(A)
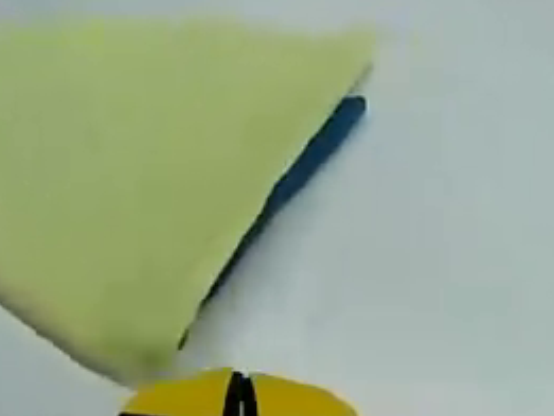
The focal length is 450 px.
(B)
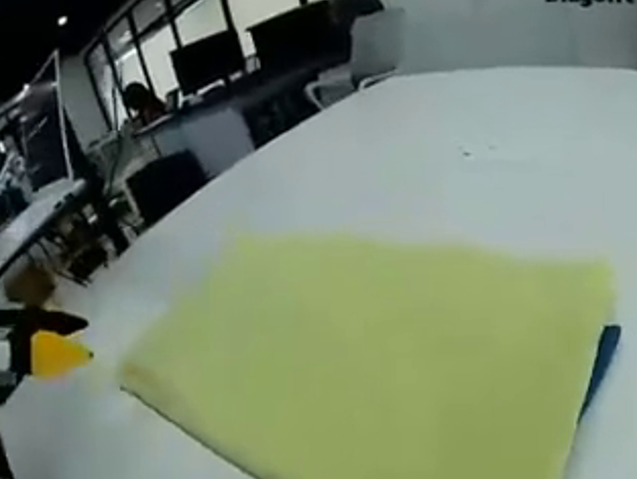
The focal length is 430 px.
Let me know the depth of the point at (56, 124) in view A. 9.2 inches.
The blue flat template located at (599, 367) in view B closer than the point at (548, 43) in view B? Yes.
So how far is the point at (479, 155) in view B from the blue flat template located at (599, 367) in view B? 13.8 inches.
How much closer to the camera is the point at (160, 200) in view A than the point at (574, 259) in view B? 3.6 inches.
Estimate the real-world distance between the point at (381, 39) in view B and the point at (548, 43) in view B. 39.0 inches.
